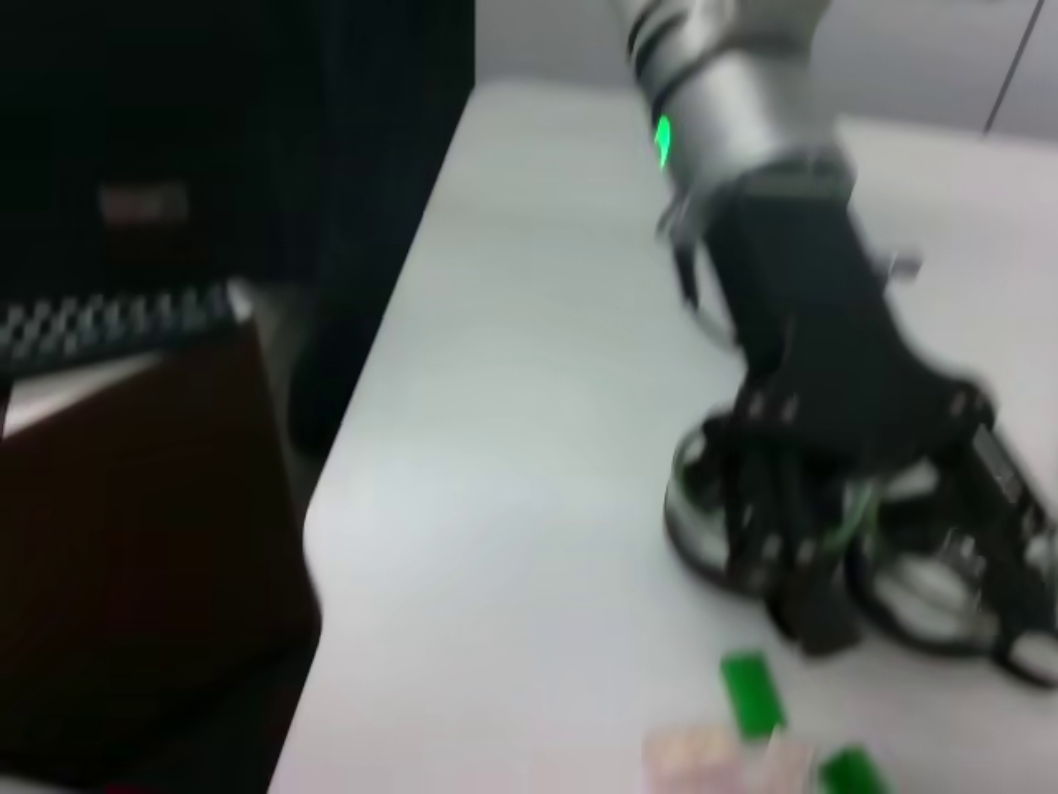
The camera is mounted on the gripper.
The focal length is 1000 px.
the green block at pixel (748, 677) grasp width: 1.7 cm
